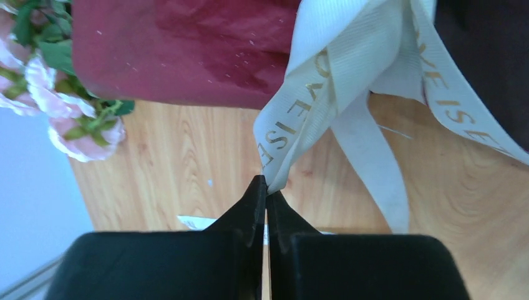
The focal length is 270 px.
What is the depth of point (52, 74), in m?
0.233
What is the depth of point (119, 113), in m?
0.292
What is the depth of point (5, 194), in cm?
41.8
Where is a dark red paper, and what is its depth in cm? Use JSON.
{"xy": [195, 52], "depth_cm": 15.1}
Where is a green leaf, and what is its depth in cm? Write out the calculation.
Pixel: (78, 131)
Opposite edges: (63, 137), (85, 130)
Size in pixels = sqrt((85 - 63)^2 + (137 - 130)^2) = 23 px
Actual size ≈ 2.3 cm
Depth = focal length * actual size / size in pixels = 270 * 2.3 / 23 = 27.0 cm
